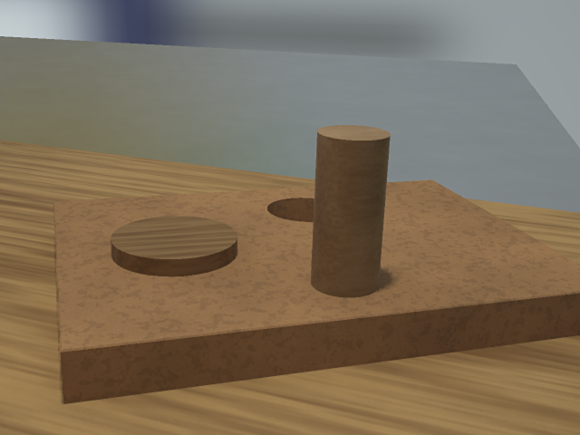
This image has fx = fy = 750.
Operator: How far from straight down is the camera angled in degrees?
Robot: 71°
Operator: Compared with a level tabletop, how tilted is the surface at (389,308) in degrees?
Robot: 1°
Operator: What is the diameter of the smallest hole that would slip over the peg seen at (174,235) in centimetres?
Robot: 5cm
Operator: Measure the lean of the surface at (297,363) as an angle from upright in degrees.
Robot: 0°
